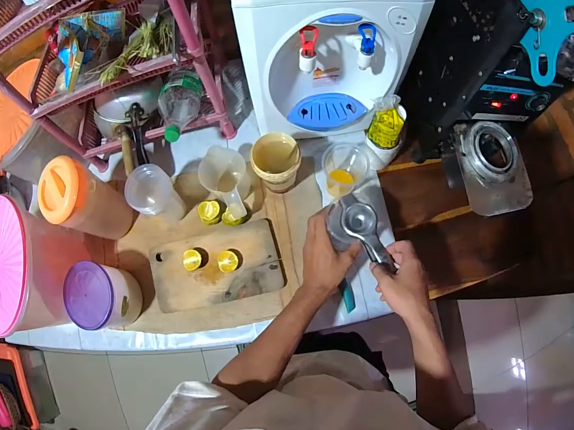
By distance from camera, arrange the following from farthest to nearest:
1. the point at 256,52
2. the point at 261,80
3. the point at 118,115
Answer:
the point at 118,115
the point at 261,80
the point at 256,52

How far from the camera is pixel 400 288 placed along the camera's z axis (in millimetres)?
403

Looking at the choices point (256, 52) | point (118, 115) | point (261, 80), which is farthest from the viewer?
point (118, 115)

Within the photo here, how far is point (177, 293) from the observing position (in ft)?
2.01

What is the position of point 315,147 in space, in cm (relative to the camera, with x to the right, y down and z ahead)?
(6.7, -15.9, 71.1)

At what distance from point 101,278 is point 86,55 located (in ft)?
1.44

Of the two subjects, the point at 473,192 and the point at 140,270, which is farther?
the point at 140,270

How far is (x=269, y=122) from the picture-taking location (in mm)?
612

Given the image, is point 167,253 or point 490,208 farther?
point 167,253

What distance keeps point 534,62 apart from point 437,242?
0.44 metres

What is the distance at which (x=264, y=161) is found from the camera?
58.3cm

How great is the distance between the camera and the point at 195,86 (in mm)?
590

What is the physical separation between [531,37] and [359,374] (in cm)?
57.9

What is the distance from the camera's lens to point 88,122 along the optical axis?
651mm

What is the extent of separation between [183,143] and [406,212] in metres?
0.56

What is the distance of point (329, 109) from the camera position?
622 mm

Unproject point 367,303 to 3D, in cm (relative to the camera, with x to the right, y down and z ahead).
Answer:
(16.9, 19.0, 61.6)

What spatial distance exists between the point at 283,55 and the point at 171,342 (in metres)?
0.62

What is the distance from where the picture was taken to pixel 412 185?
65.9cm

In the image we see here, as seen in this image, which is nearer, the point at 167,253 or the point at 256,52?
the point at 256,52

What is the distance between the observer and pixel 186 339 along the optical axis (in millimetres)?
604

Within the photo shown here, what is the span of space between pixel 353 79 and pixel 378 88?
0.06 metres

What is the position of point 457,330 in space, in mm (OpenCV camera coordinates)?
(831, 594, 1279)
